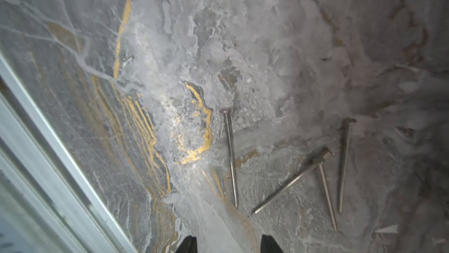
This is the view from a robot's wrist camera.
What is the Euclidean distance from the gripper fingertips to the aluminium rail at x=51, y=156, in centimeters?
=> That's about 14.0 cm.
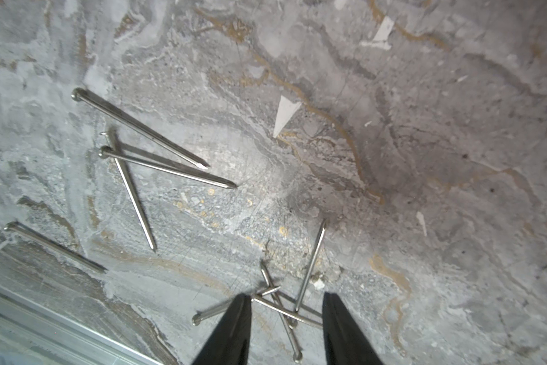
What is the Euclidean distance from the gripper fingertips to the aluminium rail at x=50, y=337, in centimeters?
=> That's about 26.5 cm.
